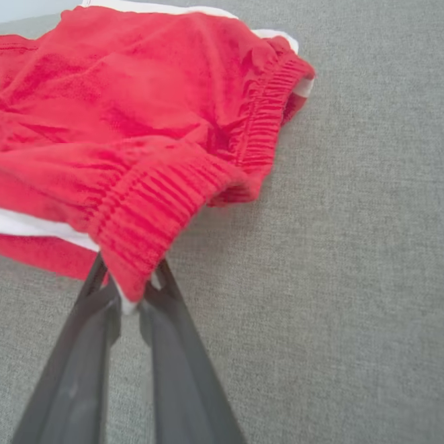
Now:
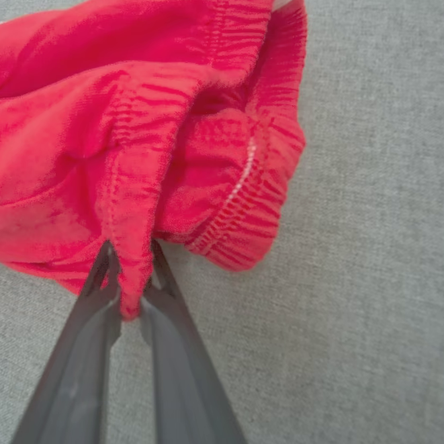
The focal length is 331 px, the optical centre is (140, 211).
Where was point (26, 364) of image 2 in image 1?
hidden
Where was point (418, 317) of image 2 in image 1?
[365, 326]
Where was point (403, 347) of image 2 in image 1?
[357, 349]
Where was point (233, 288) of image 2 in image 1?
[233, 316]
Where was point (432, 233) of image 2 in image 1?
[370, 265]
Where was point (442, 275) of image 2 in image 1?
[380, 294]
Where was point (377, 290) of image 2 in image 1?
[335, 309]
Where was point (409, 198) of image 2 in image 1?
[352, 240]
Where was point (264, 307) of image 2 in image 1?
[257, 328]
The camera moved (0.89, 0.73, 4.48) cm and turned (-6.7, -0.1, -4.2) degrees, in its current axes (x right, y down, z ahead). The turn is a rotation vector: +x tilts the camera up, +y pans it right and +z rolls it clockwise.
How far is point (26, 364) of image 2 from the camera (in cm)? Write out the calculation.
In image 1: hidden, so can't triangulate
Depth ~ 12.1 cm
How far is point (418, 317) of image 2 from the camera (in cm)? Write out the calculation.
In image 1: (365, 326)
Lens distortion: too large to triangulate
Depth ~ 9.3 cm
